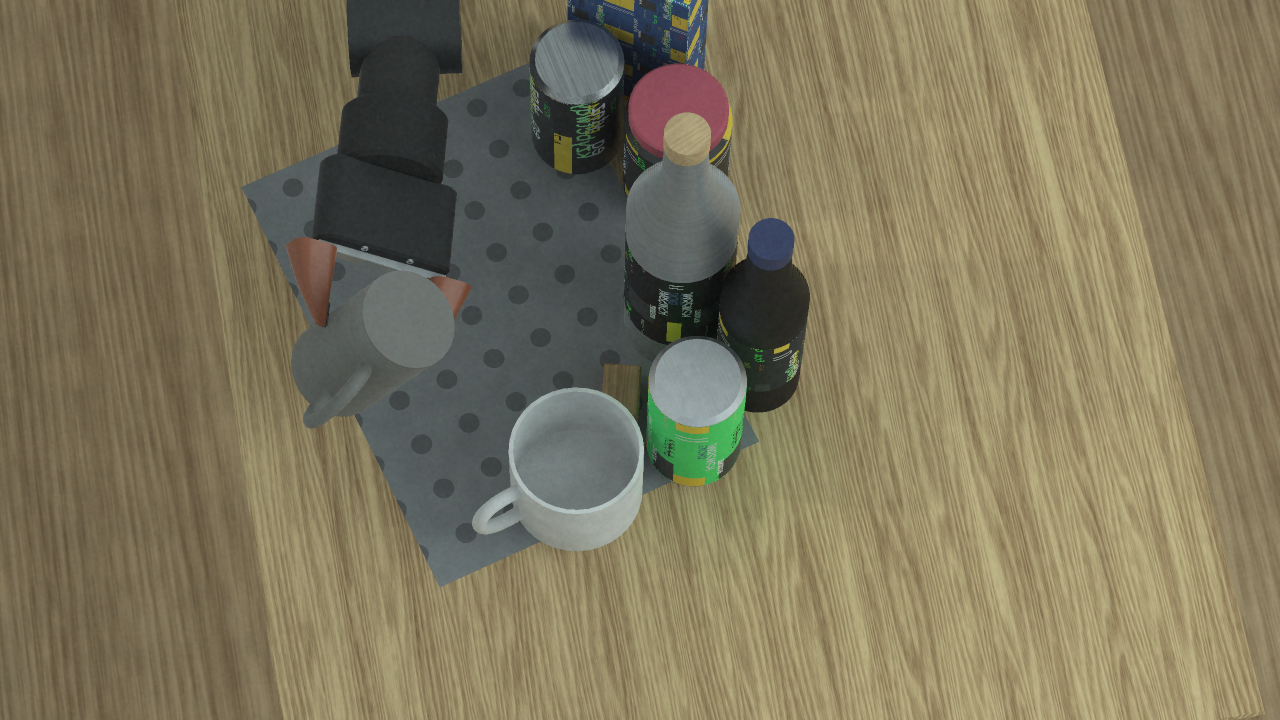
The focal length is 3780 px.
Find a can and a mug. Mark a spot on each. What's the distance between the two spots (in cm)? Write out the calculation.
Can: pixel (695, 410), depth ~ 252.5 cm
Mug: pixel (371, 346), depth ~ 247.7 cm
Difference across the image ~ 21.7 cm
Depth difference = 252.5 - 247.7 = 4.8 cm
Straight-line distance = sqrt(difference across the image**2 + depth difference**2) = sqrt(21.7**2 + 4.8**2) = 22.2 cm
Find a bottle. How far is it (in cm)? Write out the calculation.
Pixel: (766, 315)
Edge pixels: (719, 310), (806, 320)
Apparent size = sqrt((806 - 719)**2 + (320 - 310)**2) = 88 px
Physical size ~ 5.9 cm
Depth = focal length * physical size / apparent size = 3780 * 5.9 / 88 = 253.4 cm
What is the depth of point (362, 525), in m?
2.62
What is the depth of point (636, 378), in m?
2.64
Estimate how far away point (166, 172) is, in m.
3.65
